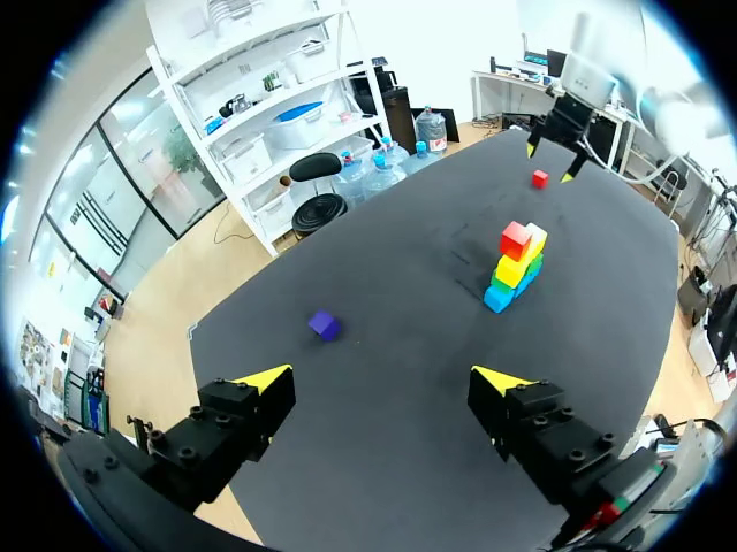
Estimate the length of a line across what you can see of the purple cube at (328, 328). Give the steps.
True size ≈ 4.5 cm
Edge pixels: (314, 315), (338, 336)
Apparent size = √((338 − 314)² + (336 − 315)²) = 32 px
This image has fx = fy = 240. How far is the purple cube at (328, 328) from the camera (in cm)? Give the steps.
Distance = focal length × true size ÷ apparent size = 240 × 4.5 ÷ 32 = 33.8 cm
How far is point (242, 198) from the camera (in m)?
1.238
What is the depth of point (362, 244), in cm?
44.7
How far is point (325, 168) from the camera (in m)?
1.127
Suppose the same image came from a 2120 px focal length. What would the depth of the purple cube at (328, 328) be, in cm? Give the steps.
Distance = focal length × true size ÷ apparent size = 2120 × 4.5 ÷ 32 = 298.1 cm
